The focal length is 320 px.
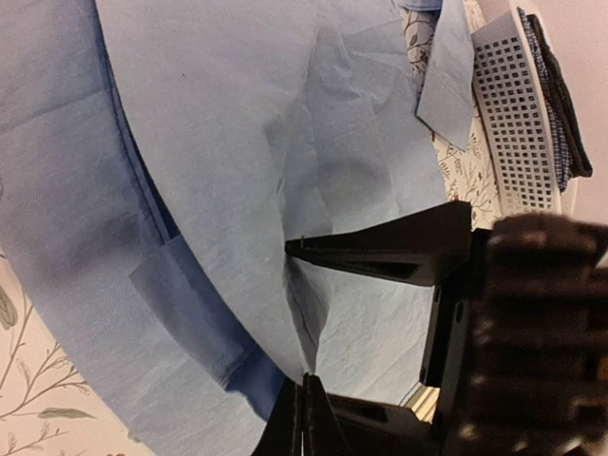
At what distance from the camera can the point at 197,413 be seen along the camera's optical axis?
0.569 feet

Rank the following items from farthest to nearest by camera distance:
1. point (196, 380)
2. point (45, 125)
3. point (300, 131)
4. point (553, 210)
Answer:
point (553, 210) → point (300, 131) → point (196, 380) → point (45, 125)

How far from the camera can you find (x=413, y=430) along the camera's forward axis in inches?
3.63

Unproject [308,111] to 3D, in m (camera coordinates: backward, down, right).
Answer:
(-0.216, -0.078, 0.005)

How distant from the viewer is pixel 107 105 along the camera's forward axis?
0.142 meters

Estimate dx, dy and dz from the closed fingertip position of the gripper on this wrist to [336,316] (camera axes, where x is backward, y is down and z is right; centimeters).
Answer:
(-13.6, 1.6, 2.6)

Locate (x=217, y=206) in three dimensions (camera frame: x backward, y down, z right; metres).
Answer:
(-0.168, -0.009, -0.044)

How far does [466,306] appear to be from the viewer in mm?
101

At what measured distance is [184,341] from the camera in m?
0.166

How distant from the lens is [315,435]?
0.062 m

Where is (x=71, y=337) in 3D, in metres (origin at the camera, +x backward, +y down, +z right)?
(-0.132, 0.059, -0.119)

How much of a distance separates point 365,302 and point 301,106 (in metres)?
0.153

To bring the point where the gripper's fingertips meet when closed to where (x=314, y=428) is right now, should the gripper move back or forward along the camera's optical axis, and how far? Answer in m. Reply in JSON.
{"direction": "back", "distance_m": 0.030}

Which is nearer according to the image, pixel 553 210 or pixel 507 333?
pixel 507 333

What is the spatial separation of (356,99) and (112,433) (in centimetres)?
29.2

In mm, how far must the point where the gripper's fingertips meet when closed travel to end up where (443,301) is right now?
80

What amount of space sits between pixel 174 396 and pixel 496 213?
463 millimetres

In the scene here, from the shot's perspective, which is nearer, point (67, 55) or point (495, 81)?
point (67, 55)

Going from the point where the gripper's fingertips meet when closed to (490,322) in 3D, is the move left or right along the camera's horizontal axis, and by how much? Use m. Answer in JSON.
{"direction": "right", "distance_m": 0.062}

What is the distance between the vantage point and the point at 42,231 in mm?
125

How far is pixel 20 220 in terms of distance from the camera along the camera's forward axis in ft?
0.388

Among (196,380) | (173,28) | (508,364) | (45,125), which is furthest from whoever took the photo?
(196,380)

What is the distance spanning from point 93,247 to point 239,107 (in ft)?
0.367

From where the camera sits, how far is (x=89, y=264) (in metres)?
0.140

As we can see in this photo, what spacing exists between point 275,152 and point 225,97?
0.045 m

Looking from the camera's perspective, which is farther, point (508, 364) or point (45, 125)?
point (45, 125)

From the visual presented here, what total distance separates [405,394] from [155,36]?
36.3 centimetres
